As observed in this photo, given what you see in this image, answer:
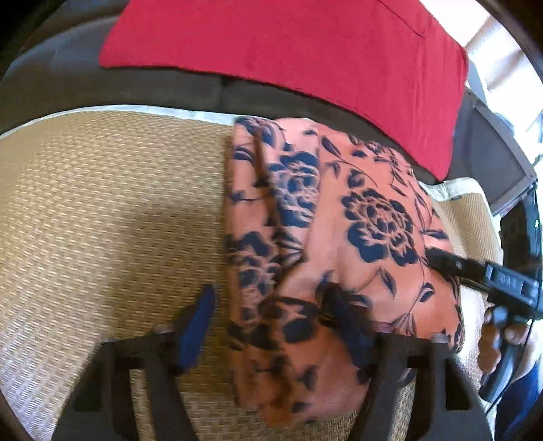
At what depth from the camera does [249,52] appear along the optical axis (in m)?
0.21

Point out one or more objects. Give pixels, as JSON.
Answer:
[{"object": "red cushion", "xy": [288, 50]}, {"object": "woven straw mat", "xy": [111, 210]}]
